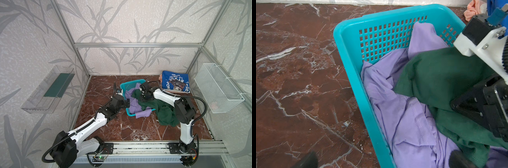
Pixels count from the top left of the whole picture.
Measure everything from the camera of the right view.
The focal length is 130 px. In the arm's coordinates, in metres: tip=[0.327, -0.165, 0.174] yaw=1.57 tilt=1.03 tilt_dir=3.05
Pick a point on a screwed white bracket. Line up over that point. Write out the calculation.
Screwed white bracket: at (482, 46)
Spot straight below the gripper: (369, 167)
Gap right in the picture ≈ 0.125 m
Gap up in the picture ≈ 0.116 m
Picture right, in the arm's axes = (cos(yaw), sin(yaw)) = (cos(1.57), sin(1.57)) = (0.001, 1.000)
Picture up, in the arm's axes = (-sin(yaw), cos(yaw)) = (-1.000, 0.001)
Move = gap right × picture right + gap up × picture up = 0.125 × (0.001, 1.000) + 0.116 × (-1.000, 0.001) = (-0.116, 0.125) m
New position = tip + move = (0.327, -0.165) + (-0.116, 0.125) = (0.211, -0.040) m
Length of the move = √((-0.116)² + 0.125²) = 0.171 m
Lined up already (within 0.02 m)? 0.171 ≥ 0.02, so no
